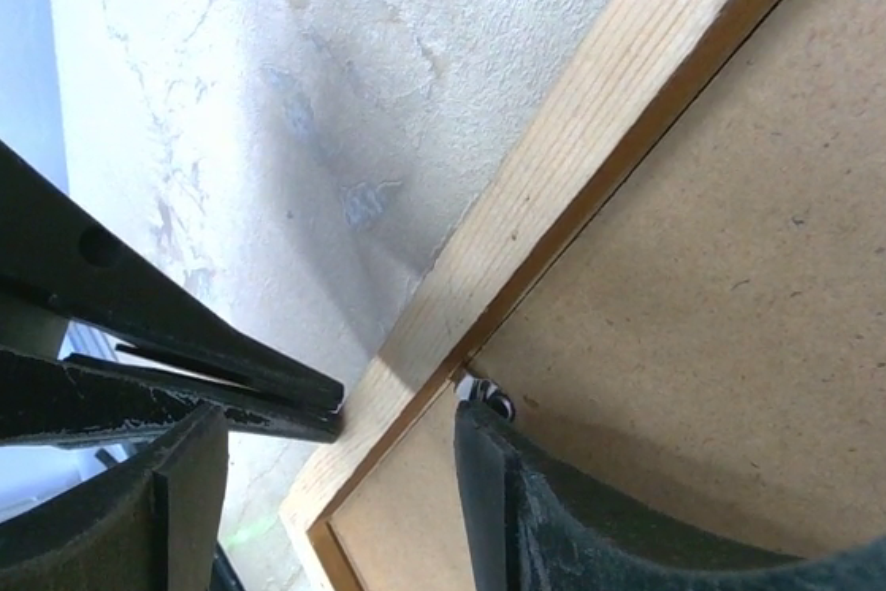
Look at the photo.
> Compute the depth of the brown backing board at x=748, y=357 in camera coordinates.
Roughly 4 inches.
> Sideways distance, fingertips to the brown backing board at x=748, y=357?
2 inches to the right.
